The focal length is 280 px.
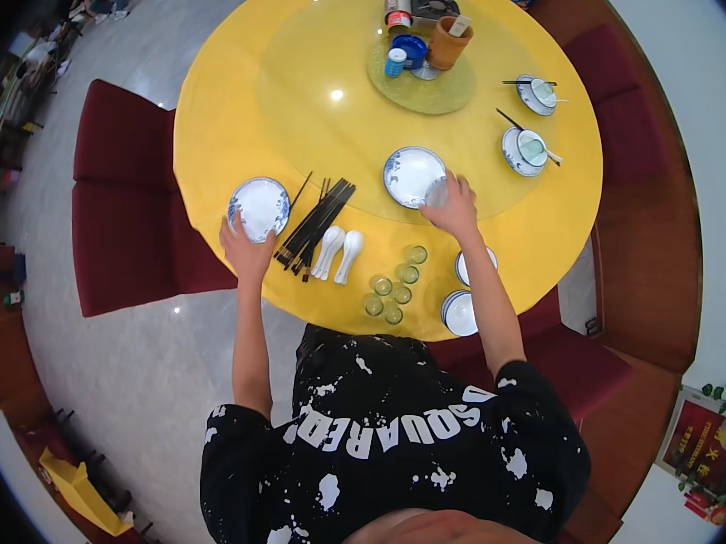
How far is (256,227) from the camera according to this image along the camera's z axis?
633mm

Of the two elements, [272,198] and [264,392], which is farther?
[272,198]

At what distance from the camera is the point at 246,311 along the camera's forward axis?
1.591 ft

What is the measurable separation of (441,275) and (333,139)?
46.0 cm

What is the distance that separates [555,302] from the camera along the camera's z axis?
1017mm

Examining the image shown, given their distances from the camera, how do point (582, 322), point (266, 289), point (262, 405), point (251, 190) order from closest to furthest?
point (262, 405), point (251, 190), point (266, 289), point (582, 322)

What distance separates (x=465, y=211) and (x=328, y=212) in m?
0.330

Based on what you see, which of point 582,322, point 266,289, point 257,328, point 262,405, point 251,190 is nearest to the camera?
point 262,405

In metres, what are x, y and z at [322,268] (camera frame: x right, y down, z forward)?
(-0.099, -0.007, 0.687)

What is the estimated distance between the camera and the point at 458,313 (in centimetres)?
65.7

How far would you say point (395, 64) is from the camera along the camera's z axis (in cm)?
58.3

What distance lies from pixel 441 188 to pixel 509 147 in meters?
0.290

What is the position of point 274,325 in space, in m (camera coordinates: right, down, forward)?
(-0.465, 0.279, 1.406)

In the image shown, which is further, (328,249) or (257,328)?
(328,249)

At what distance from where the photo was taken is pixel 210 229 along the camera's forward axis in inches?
26.93

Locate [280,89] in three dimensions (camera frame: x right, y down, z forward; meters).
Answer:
(-0.248, -0.525, 0.662)

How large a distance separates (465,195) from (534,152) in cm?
32.9

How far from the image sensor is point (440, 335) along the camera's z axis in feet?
2.369

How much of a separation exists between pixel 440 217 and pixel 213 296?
4.595ft

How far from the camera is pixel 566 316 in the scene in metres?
1.460

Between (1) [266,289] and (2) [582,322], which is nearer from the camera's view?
(1) [266,289]

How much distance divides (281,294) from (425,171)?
0.474 metres

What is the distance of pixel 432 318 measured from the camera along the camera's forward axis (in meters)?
0.712
